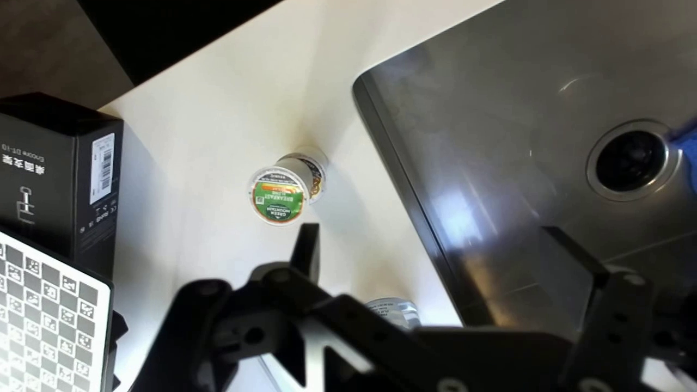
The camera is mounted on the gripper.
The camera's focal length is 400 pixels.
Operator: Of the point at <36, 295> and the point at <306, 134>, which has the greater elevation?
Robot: The point at <36, 295>.
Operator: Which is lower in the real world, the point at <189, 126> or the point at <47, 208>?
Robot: The point at <189, 126>.
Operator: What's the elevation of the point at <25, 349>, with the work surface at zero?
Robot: 8.6 cm.
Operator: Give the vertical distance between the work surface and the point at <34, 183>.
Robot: 6.4 cm.
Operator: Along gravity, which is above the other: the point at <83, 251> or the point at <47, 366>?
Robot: The point at <47, 366>.
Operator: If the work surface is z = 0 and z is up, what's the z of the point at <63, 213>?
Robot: 6.5 cm.
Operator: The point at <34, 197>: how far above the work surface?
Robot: 6.4 cm.
